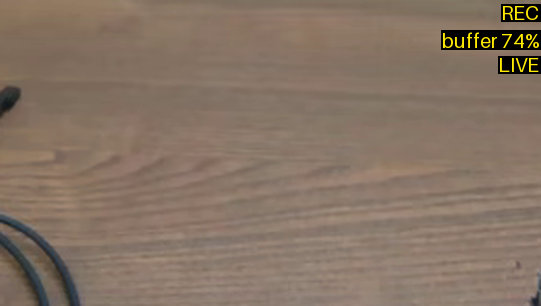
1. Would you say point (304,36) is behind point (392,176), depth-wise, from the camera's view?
yes
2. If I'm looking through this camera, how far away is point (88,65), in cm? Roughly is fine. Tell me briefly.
The distance from the camera to point (88,65) is 48 cm.
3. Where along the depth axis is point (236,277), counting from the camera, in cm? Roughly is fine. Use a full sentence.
In this image, the depth of point (236,277) is roughly 33 cm.
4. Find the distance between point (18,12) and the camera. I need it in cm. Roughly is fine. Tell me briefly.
Point (18,12) is at a depth of 55 cm.
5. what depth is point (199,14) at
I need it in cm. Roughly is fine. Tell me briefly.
Point (199,14) sits 58 cm from the camera.
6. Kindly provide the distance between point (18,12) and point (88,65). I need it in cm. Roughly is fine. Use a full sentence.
A straight line from point (18,12) to point (88,65) would be 12 cm long.
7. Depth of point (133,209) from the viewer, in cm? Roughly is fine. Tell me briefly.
The image puts point (133,209) at a depth of 36 cm.
